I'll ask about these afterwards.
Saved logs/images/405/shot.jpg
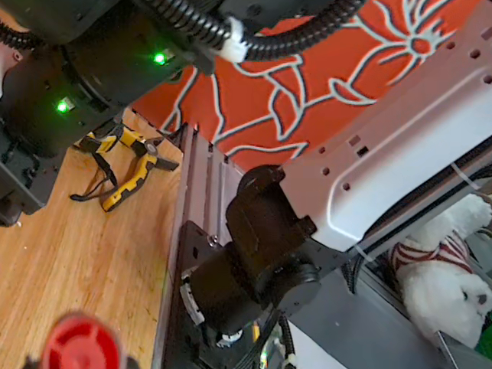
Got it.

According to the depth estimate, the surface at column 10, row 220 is 28.7 centimetres from the camera.
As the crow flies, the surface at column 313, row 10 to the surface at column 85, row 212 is 31.1 centimetres.
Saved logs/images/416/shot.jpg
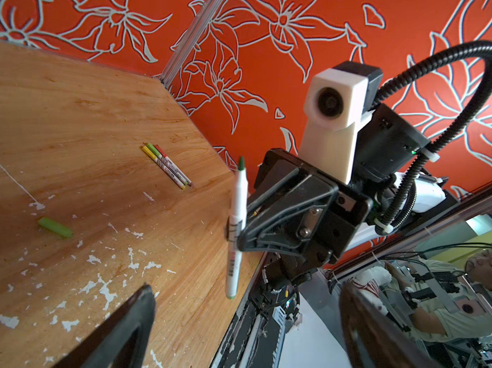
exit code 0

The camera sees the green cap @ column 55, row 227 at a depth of 29.3 centimetres.
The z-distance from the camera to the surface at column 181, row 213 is 48.8 centimetres.
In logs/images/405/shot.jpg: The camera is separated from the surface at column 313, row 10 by 24.7 centimetres.
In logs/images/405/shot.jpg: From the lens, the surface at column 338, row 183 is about 43.3 centimetres away.
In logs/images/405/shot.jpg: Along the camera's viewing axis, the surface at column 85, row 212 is 48.1 centimetres out.
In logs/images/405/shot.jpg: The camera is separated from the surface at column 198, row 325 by 50.3 centimetres.
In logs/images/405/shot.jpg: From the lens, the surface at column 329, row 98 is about 77.3 centimetres away.
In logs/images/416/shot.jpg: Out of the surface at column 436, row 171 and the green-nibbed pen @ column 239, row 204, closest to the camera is the green-nibbed pen @ column 239, row 204.
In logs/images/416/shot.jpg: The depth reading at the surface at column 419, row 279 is 111.2 centimetres.
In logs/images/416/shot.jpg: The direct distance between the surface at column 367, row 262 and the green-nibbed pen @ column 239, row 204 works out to 81.0 centimetres.
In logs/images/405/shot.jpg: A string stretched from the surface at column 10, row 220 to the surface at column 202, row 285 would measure 24.1 centimetres.
